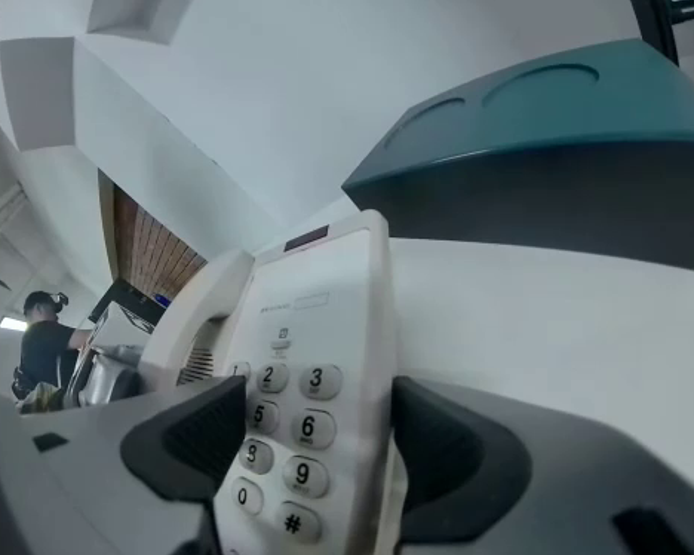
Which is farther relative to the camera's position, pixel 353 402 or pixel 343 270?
pixel 343 270

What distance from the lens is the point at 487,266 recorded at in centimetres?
14.4

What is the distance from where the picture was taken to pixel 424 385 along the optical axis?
0.258 ft

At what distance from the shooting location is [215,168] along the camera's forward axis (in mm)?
375

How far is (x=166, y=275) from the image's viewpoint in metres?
1.329

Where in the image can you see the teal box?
(562, 159)

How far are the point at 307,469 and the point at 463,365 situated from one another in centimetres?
9.9

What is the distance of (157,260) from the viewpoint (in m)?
1.190

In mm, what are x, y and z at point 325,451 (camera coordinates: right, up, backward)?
(-6, -61, -68)

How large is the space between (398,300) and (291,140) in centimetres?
30.5

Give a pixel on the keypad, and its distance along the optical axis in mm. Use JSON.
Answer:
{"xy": [288, 413], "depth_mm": 81}

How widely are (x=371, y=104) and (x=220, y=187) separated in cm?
34.6

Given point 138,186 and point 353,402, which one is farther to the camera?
point 138,186

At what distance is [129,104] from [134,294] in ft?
4.788

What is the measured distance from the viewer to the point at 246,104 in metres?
0.274

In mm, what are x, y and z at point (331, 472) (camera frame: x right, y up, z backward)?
(-3, -67, -64)

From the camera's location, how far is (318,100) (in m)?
0.265

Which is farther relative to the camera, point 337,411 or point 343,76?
point 343,76

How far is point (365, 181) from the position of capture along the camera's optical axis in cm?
17.2
